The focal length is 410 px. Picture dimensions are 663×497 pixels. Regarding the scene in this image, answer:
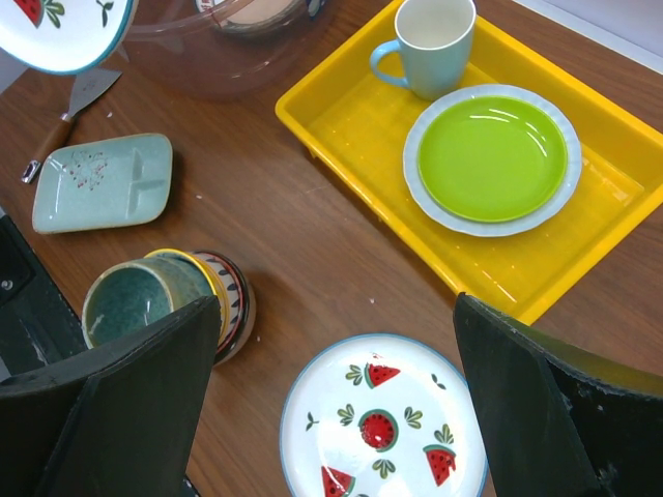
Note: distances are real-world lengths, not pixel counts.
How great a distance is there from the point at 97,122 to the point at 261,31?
29.5 cm

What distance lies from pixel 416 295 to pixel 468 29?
28.0 cm

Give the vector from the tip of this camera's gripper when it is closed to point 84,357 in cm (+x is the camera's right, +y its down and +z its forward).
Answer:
(-5.5, 0.5, -6.1)

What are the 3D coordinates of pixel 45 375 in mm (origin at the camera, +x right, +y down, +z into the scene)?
(-56, 23, 77)

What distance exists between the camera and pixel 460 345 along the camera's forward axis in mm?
142

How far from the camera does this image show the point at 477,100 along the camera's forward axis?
17.90 inches

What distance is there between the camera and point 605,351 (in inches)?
15.63

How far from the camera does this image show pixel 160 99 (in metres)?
0.616

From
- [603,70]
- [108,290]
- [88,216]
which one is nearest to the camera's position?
[108,290]

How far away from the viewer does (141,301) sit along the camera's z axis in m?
0.401

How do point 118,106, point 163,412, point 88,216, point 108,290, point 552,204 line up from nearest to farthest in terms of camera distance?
point 163,412 → point 108,290 → point 552,204 → point 88,216 → point 118,106

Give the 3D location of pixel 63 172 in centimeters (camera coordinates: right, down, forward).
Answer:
(-40.8, -12.2, 59.6)

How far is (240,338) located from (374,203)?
0.196 meters

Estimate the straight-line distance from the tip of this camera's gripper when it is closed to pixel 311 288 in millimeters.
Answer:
333

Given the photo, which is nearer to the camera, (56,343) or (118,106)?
(56,343)

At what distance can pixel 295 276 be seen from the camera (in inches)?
19.23

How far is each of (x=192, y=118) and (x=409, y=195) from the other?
1.124 feet

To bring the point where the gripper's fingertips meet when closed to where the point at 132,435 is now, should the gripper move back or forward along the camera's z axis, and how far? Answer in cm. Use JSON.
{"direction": "back", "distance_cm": 6.3}

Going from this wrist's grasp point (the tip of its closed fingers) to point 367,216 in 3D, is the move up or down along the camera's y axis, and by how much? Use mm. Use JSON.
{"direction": "up", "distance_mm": 63}

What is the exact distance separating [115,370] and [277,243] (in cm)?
42.8

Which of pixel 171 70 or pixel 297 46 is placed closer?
pixel 171 70

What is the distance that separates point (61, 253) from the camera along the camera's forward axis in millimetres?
576

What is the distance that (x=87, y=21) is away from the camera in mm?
260

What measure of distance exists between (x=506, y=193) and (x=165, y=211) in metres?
0.433

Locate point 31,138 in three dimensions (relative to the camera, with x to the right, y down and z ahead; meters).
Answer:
(-0.501, -0.190, 0.655)

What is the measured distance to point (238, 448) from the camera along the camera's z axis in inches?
17.60

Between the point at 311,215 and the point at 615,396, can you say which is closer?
the point at 615,396
